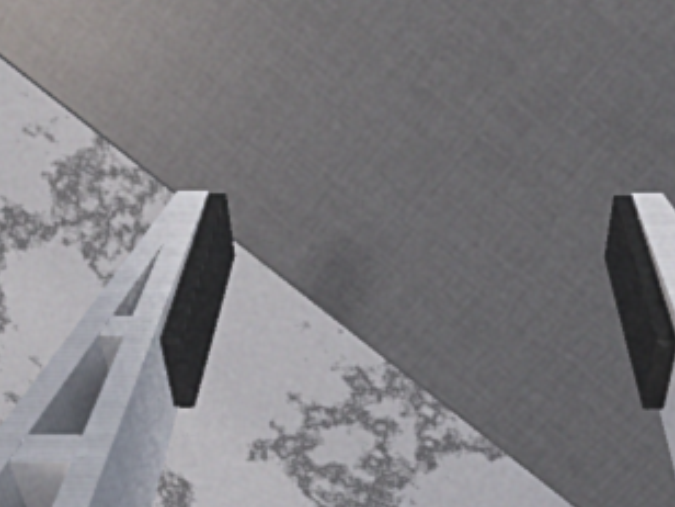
Question: Estimate the real-world distance between the spot at (130,213) and the spot at (222,106). Report lengths in m. Digits only.
Answer: 1.027

Question: What is the depth value of the spot at (130,213) in m? Digits only.
Answer: 1.220

Question: How far from the camera would you say the spot at (128,106) is in m? Digits only.
Answer: 0.227

Question: Say the depth of the spot at (459,161). Report lengths in m. Digits only.
Answer: 0.212

Question: distance from camera to the spot at (371,477) in m? Digits only.
Answer: 1.280

Question: what is distance of the spot at (222,106) to the camera
Report lengths in m. Digits only.
Answer: 0.221

Question: Give the depth of the spot at (353,187) relative to the camera. Report lengths in m. Digits only.
Answer: 0.221

